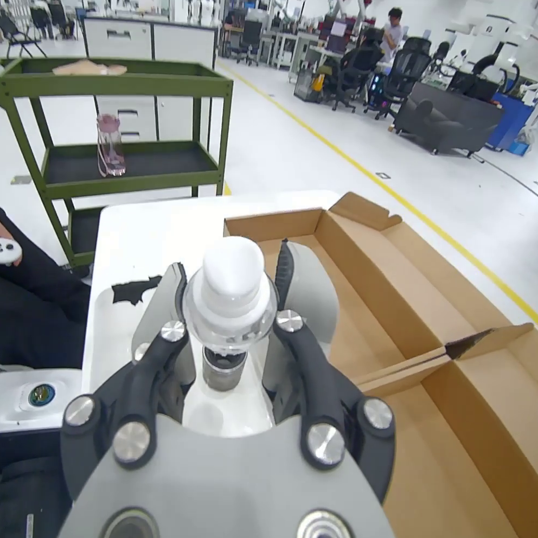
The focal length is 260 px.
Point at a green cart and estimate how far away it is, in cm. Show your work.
Pixel: (66, 174)
Edges: (29, 169), (214, 72)
Span in pixels = √((214 − 29)² + (169 − 72)²) = 209 px
Physical span ≈ 70.8 cm
Depth = focal length × physical span / span in pixels = 260 × 70.8 / 209 = 88.1 cm
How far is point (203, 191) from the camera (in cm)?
152.9
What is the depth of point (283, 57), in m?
4.958
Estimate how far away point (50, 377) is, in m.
0.540
